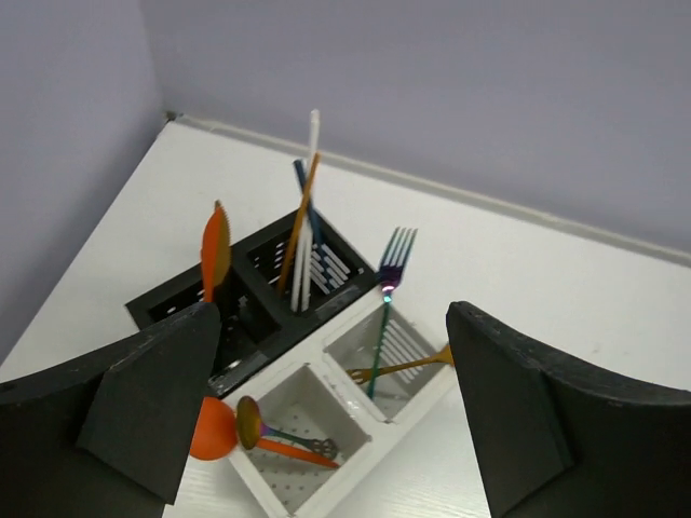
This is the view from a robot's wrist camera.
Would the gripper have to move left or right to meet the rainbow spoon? left
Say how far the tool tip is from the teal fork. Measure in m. 0.224
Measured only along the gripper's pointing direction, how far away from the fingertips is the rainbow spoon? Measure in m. 0.012
